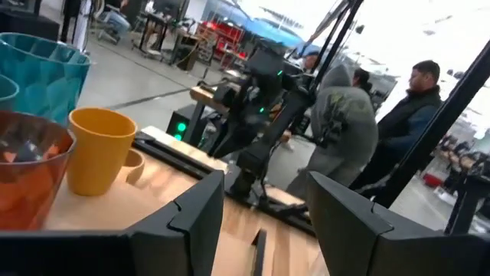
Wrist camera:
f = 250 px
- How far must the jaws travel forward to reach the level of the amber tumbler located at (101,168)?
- 18 cm in the pointing direction.
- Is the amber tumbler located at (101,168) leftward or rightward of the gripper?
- Left!
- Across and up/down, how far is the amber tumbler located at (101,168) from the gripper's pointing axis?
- Shift 19 cm to the left and 8 cm down.
